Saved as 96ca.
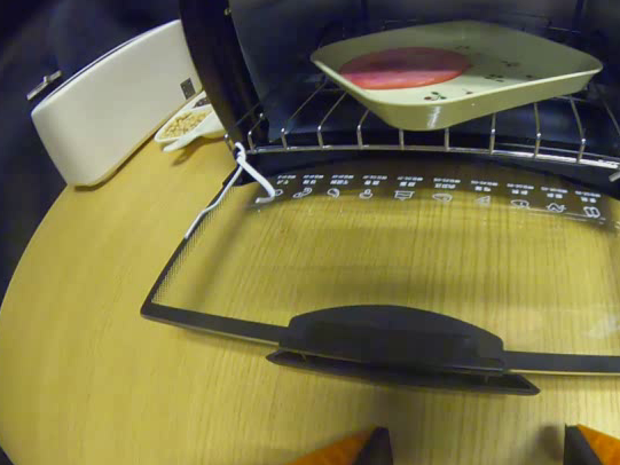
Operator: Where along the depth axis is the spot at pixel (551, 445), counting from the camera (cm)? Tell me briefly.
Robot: Approximately 11 centimeters.
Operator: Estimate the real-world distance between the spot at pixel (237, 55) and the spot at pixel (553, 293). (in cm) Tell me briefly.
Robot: It's about 24 centimeters.
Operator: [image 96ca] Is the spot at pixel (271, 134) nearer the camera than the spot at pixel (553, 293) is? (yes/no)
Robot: No.
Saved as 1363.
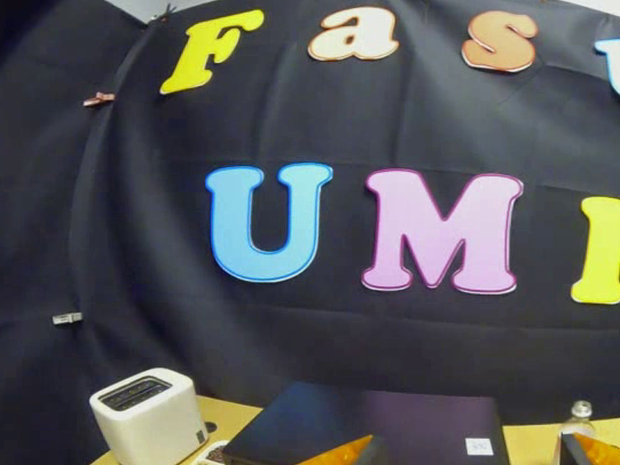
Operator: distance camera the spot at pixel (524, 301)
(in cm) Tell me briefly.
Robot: Estimated at 79 centimeters.
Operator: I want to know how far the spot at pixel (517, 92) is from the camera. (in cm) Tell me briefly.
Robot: Maybe 85 centimeters.
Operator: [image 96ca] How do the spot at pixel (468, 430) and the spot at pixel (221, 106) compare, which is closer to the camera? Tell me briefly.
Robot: It looks like the spot at pixel (468, 430) is nearer.
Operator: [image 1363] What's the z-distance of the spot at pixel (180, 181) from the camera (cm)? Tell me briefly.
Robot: Depth: 107 centimeters.
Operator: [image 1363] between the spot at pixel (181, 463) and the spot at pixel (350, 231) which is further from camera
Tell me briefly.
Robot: Probably the spot at pixel (350, 231).
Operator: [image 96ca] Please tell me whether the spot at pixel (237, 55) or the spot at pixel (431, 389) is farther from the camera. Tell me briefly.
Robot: the spot at pixel (237, 55)
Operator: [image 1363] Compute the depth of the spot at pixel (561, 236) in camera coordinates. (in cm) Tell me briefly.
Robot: Approximately 78 centimeters.
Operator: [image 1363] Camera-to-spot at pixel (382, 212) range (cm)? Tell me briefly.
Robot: Estimated at 90 centimeters.
